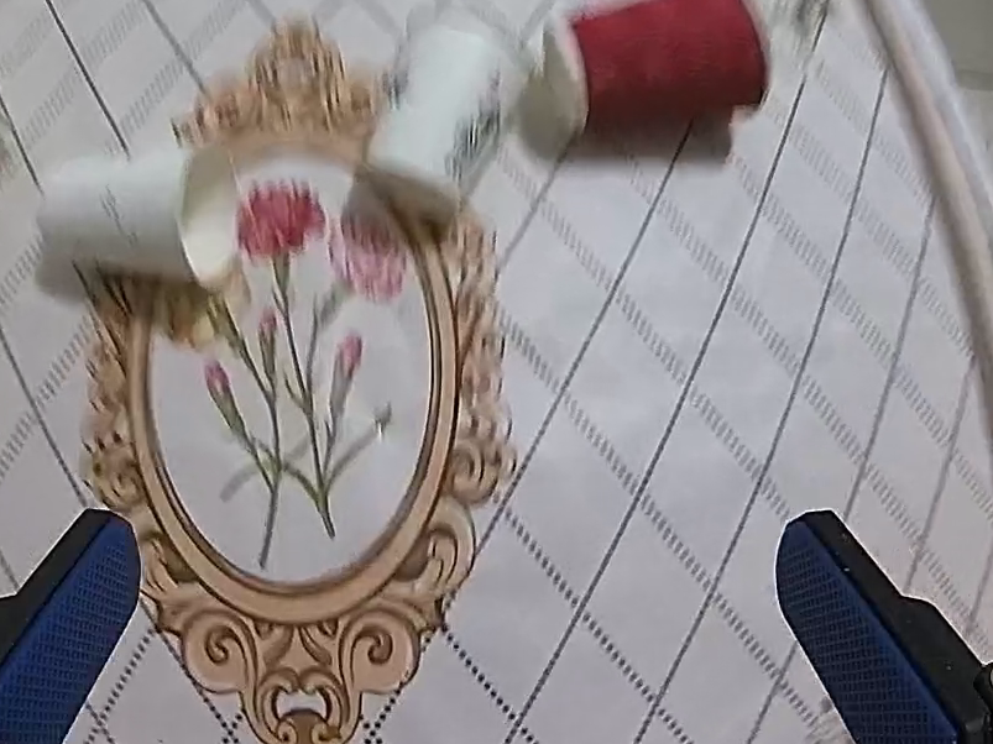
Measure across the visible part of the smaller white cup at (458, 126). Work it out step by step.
Real size ≈ 5.9 cm
Opposite edges: (387, 95), (497, 143)
Size in pixels = √((497 − 387)² + (143 − 95)²) = 120 px
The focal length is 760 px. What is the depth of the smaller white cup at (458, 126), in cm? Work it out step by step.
Distance = focal length × real size ÷ size in pixels = 760 × 5.9 ÷ 120 = 37.4 cm
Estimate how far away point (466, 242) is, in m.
0.400
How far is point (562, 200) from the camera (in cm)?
41.2
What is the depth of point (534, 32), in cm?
45.2
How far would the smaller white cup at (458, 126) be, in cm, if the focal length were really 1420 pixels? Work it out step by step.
Distance = focal length × real size ÷ size in pixels = 1420 × 5.9 ÷ 120 = 69.8 cm
